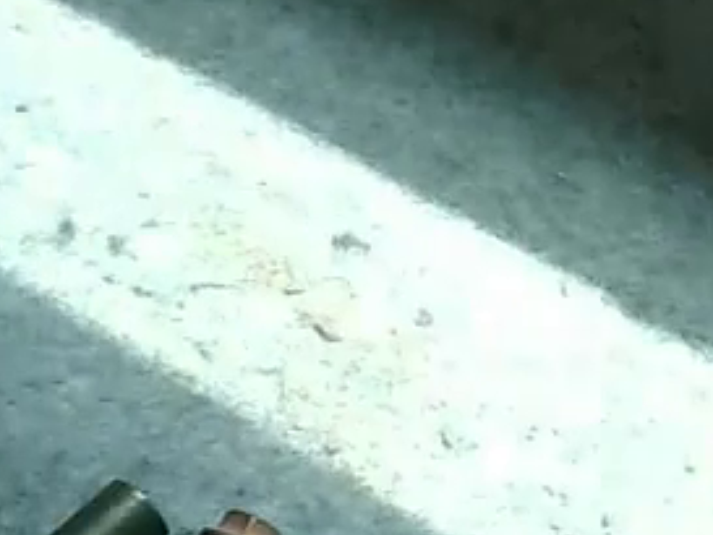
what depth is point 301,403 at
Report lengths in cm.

approx. 29.9 cm

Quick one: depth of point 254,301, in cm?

approx. 31.3 cm

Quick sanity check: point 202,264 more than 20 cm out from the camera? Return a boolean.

true

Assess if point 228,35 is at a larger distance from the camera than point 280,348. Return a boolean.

true

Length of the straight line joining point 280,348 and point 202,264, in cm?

approx. 3.2 cm

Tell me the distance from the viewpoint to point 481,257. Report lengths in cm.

approx. 33.6 cm

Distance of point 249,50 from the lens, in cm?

approx. 36.3 cm

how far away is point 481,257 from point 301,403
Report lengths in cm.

approx. 7.3 cm

